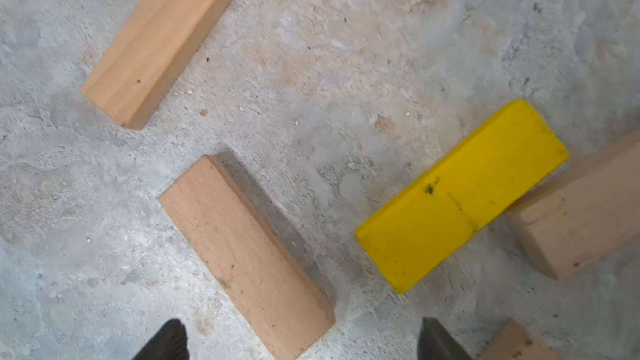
- the yellow block at [506, 157] depth (from camera): 14 centimetres.
- the yellow block at [506, 157] end-to-end length: 9 centimetres.
